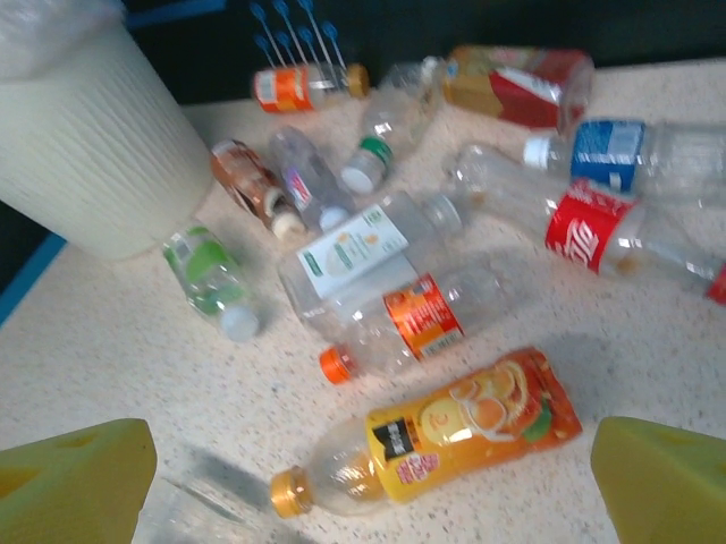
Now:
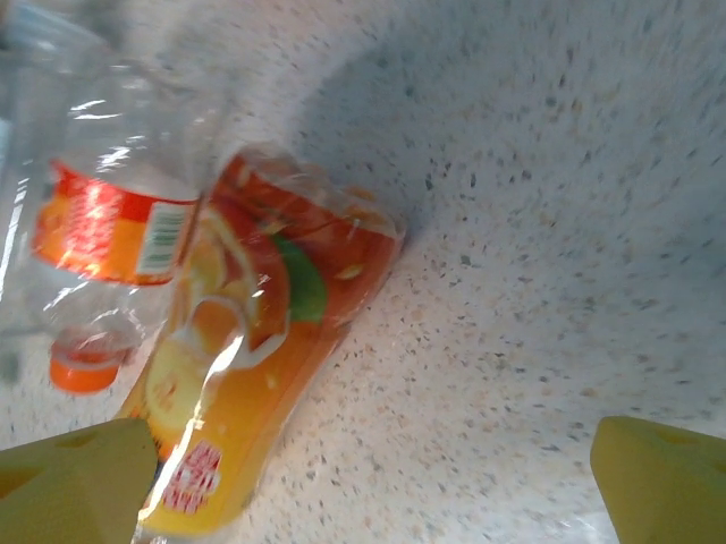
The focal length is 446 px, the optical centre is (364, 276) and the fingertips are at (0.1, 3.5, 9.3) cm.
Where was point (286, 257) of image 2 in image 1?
[542, 410]
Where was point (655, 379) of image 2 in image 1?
out of view
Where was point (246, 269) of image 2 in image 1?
[522, 401]
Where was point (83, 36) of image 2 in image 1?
[457, 223]
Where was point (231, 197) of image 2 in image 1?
[533, 369]
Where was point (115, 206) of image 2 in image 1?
[441, 317]
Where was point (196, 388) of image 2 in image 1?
[456, 430]
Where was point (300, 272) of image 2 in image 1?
[542, 419]
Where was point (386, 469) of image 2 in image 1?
[482, 541]
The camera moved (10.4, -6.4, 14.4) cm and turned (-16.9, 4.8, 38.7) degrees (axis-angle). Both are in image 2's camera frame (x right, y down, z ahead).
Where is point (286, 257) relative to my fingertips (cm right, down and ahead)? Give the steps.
Match in image 1: (542, 410)
Lens distortion: small
Without the rotation = (542, 410) rotated by (16.9, -4.8, -38.7) degrees = (502, 160)
Disparity in x = 502 − 286 = 216 px
Pixels from centre = 502 − 364 = 138 px
Depth = (focal length × move right − pixels from centre × move ahead) / disparity = (446 × 10.4 − 138 × 14.4) / 216 = (4638.4 − 1987.2) / 216 = 2651.2 / 216 = 12.3 cm
Right of the camera = (x − centre x) × depth / focal length = (286 − 364) × 12.3 / 446 = -2.2 cm
Down from the camera = (y − centre y) × depth / focal length = (257 − 276) × 12.3 / 446 = -0.5 cm
From the fingertips = (right, down, depth) − fingertips = (-2.2, -0.5, 12.3) − (0.1, 3.5, 9.3) = (-2.3, -4.0, 3.0) cm
Between the fingers? no
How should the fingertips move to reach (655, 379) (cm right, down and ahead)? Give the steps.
Match in image 1: out of view, so can't triangulate
Depth by eye ≈ 13.1 cm
Right of the camera ≈ 8.7 cm
Down from the camera ≈ 3.1 cm
From the fingertips = (right, down, depth) − fingertips = (8.7, 3.1, 13.1) − (0.1, 3.5, 9.3) = (8.6, -0.4, 3.8) cm
Between the fingers? no
